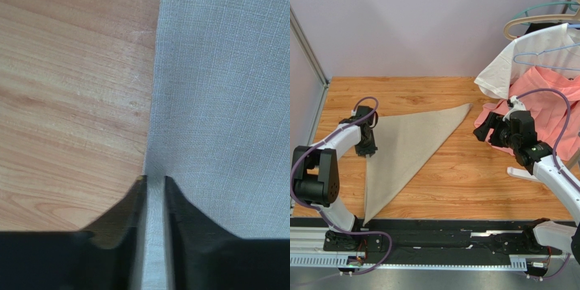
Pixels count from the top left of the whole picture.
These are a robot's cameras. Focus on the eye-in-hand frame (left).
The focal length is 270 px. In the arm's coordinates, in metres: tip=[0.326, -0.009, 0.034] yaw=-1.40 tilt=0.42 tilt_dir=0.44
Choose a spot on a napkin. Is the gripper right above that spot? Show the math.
Napkin: pixel (289, 106)
Where the gripper would land: (160, 162)
Error right in the image ≈ 0.068 m
Error up in the image ≈ 0.039 m
Image right, in the arm's axes = (cos(yaw), sin(yaw)) = (cos(-1.40), sin(-1.40)) = (0.170, -0.985)
Image up, in the arm's axes = (-sin(yaw), cos(yaw)) = (0.985, 0.170)
Move = error right · image right + error up · image up = 0.068 · (0.170, -0.985) + 0.039 · (0.985, 0.170) = (0.050, -0.060) m
Goal = tip + move = (0.326, -0.009) + (0.050, -0.060) = (0.376, -0.069) m
Length of the move = √(0.050² + (-0.060)²) = 0.078 m
Lined up (within 0.02 m)? 0.078 ≥ 0.02, so no
